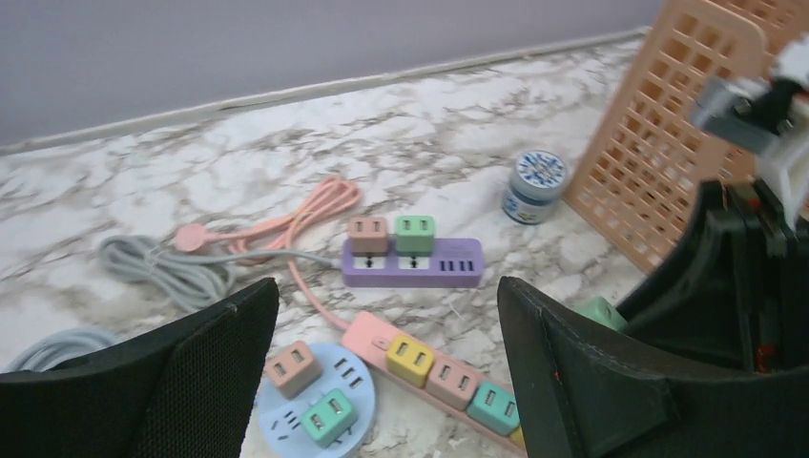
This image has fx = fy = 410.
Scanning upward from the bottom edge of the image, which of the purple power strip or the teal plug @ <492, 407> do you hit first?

the teal plug

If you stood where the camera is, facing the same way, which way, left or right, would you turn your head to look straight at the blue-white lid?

right

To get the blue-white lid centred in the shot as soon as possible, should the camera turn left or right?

right

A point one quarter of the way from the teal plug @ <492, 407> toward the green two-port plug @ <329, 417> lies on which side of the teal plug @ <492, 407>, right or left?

left

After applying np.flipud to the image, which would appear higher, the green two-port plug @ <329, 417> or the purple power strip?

the green two-port plug

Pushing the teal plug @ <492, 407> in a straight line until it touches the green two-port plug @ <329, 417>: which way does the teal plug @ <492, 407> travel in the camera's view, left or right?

left

